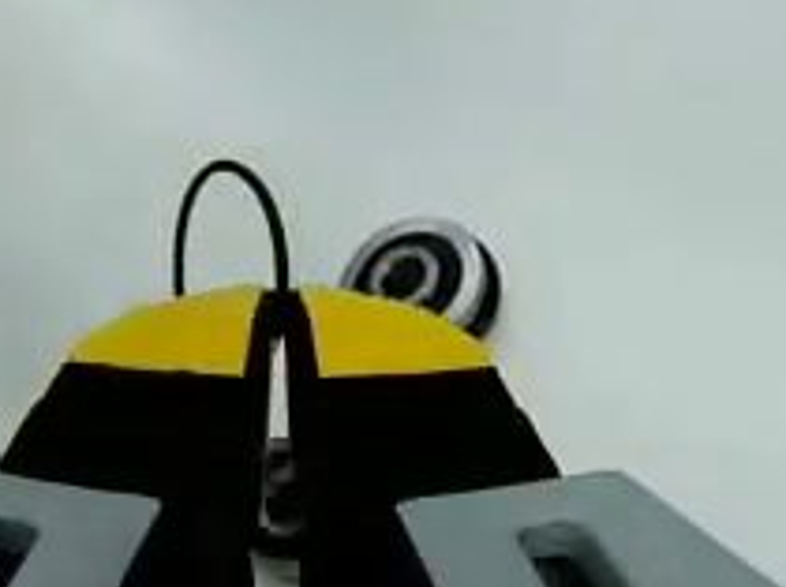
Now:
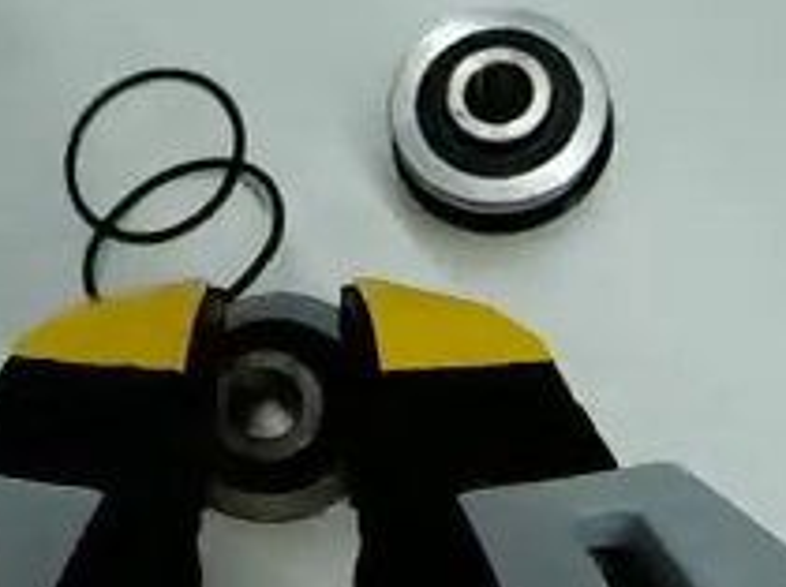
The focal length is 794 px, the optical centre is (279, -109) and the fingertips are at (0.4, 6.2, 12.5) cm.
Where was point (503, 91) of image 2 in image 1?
[408, 275]
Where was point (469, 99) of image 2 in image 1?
[386, 285]
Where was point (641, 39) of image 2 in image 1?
[527, 203]
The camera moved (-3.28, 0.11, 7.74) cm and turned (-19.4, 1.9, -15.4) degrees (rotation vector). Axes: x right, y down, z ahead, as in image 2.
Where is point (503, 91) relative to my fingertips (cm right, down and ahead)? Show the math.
Same point in image 1: (408, 275)
Lens distortion: significant, but it mostly cancels in the depth
Without the rotation = (408, 275) rotated by (19.4, -1.9, 15.4) degrees = (308, -3)
Parallax in x = 308 - 503 = -195 px
Pixels from centre = 308 - 279 = 29 px
Depth = (focal length × move right - pixels from centre × move ahead) / parallax = (794 × (-3.28) - 29 × 7.74) / (-195) = (-2604.32 - 224.46) / (-195) = -2828.78 / (-195) = 14.5 cm
Right of the camera ≈ 4.3 cm
Down from the camera ≈ 3.9 cm
Offset = (right, down, depth) - fingertips = (4.3, 3.9, 14.5) - (0.4, 6.2, 12.5) = (3.9, -2.3, 2.0) cm
Between the fingers? no
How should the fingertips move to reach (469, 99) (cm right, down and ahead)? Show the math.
Same point in image 1: (386, 285)
Lens distortion: significant, but it mostly cancels in the depth
Without the rotation = (386, 285) rotated by (19.4, -1.9, 15.4) degrees = (287, 0)
Parallax in x = 287 - 469 = -182 px
Pixels from centre = 287 - 279 = 8 px
Depth = (focal length × move right - pixels from centre × move ahead) / parallax = (794 × (-3.28) - 8 × 7.74) / (-182) = (-2604.32 - 61.92) / (-182) = -2666.24 / (-182) = 14.6 cm
Right of the camera ≈ 3.7 cm
Down from the camera ≈ 4.0 cm
Offset = (right, down, depth) - fingertips = (3.7, 4.0, 14.6) - (0.4, 6.2, 12.5) = (3.3, -2.2, 2.1) cm
Between the fingers? no
